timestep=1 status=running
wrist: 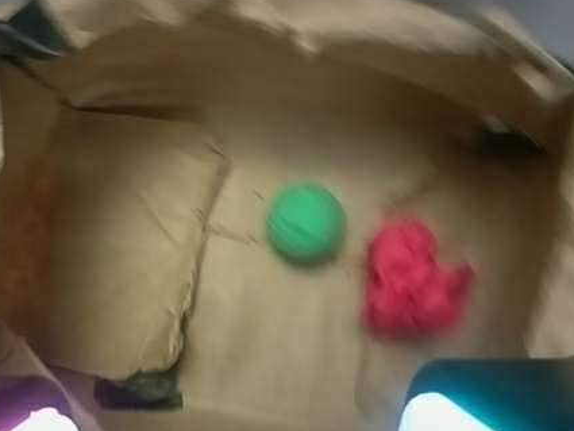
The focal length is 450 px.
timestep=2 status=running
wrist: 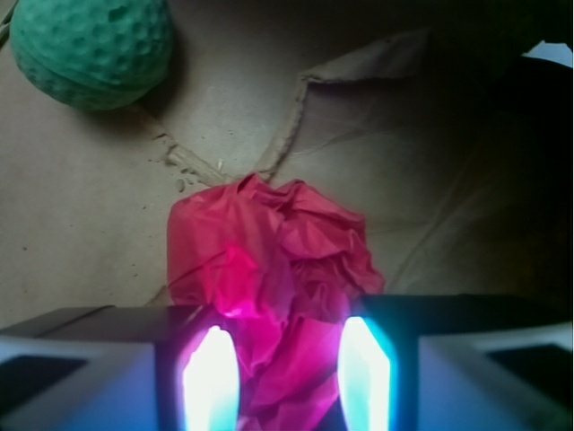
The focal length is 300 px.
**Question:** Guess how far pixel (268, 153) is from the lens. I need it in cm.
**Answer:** 8.9

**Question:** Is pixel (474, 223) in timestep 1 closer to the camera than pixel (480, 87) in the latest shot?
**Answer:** Nope

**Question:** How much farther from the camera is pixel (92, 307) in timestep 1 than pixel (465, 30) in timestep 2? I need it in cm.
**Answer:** 16.5

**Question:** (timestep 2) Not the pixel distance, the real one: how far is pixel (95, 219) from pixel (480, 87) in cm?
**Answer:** 12.5

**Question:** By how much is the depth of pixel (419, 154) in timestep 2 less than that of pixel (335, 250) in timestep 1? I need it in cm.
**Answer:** 17.5

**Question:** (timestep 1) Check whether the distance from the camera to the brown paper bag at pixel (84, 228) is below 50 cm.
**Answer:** Yep

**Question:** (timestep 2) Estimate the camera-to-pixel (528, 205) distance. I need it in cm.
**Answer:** 8.3

